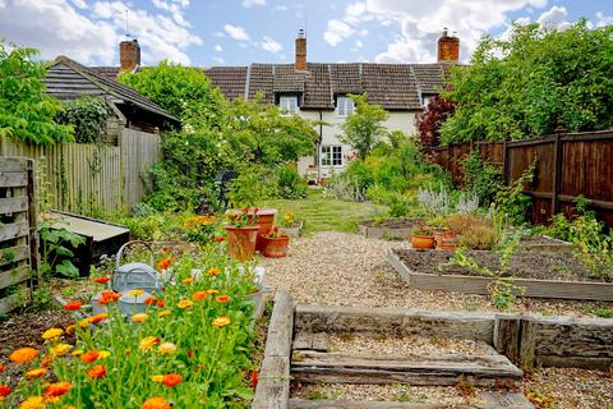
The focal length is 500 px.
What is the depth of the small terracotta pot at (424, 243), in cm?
699.6
